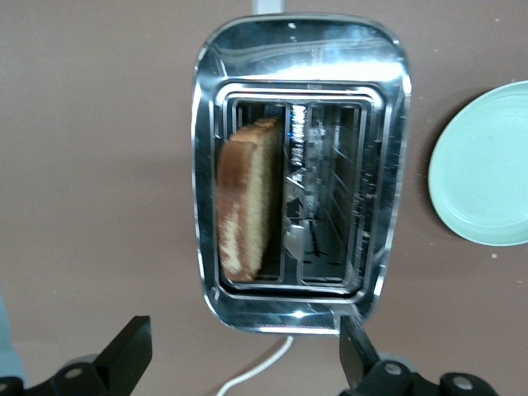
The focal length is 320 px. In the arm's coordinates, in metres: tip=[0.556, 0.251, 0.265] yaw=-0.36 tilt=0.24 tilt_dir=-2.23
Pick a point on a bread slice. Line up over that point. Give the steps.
Bread slice: at (248, 195)
Where the gripper would land: (258, 259)
Error right in the image ≈ -0.003 m
Error up in the image ≈ 0.052 m
Image right, in the arm's axes = (cos(yaw), sin(yaw)) = (cos(-0.36), sin(-0.36)) = (0.936, -0.352)
Image up, in the arm's axes = (-sin(yaw), cos(yaw)) = (0.352, 0.936)
Move = error right × image right + error up × image up = -0.003 × (0.936, -0.352) + 0.052 × (0.352, 0.936) = (0.015, 0.050) m
Target = tip + move = (0.556, 0.251) + (0.015, 0.050) = (0.571, 0.301) m
Distance to move = √(0.015² + 0.050²) = 0.052 m
Lined up before moving (within 0.02 m)? 0.052 ≥ 0.02, so no
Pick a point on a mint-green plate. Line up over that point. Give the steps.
Mint-green plate: at (479, 160)
Where the gripper would land: (258, 259)
Error right in the image ≈ 0.256 m
Error up in the image ≈ 0.029 m
Image right, in the arm's axes = (cos(yaw), sin(yaw)) = (cos(-0.36), sin(-0.36)) = (0.936, -0.352)
Image up, in the arm's axes = (-sin(yaw), cos(yaw)) = (0.352, 0.936)
Move = error right × image right + error up × image up = 0.256 × (0.936, -0.352) + 0.029 × (0.352, 0.936) = (0.250, -0.063) m
Target = tip + move = (0.556, 0.251) + (0.250, -0.063) = (0.806, 0.188) m
Distance to move = √(0.250² + (-0.063)²) = 0.258 m
Lined up before moving (within 0.02 m)? 0.258 ≥ 0.02, so no
